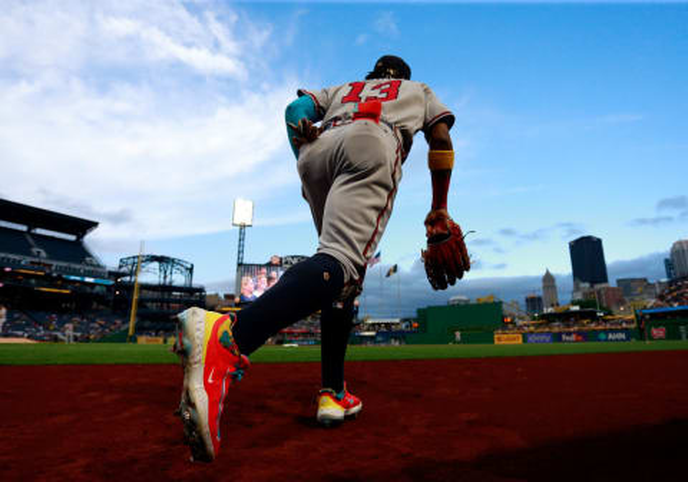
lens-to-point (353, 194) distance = 129.3 cm
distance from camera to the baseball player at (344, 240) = 125.2 cm
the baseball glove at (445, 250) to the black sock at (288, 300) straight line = 60.6 cm
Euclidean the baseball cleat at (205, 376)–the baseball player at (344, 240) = 48.3 cm
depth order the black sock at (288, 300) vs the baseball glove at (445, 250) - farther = The baseball glove
